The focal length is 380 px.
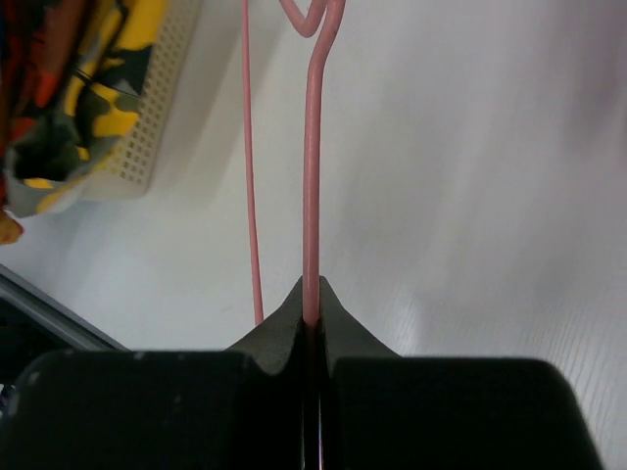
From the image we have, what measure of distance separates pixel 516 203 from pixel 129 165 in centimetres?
35.4

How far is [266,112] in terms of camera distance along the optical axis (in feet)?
1.257

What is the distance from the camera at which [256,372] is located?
0.039 meters

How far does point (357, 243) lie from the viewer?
12.79 inches

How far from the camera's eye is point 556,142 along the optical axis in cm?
28.2

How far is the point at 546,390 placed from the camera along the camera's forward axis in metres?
0.033

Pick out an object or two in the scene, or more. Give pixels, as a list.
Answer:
- pink hanger (312, 196)

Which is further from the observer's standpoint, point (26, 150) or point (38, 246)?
point (38, 246)

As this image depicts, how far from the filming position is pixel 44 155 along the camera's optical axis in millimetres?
265

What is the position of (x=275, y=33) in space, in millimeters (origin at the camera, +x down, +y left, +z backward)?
(-212, 44, -396)

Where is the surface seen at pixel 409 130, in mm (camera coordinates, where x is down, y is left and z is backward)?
(-91, -78, -326)

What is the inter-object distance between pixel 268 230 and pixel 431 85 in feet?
0.629

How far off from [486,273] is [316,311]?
0.719 feet

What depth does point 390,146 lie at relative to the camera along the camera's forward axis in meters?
0.329

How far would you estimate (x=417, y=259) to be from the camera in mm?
304

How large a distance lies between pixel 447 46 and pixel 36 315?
51.7cm

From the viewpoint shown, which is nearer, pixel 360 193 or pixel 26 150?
pixel 26 150

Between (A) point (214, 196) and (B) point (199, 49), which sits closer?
(A) point (214, 196)
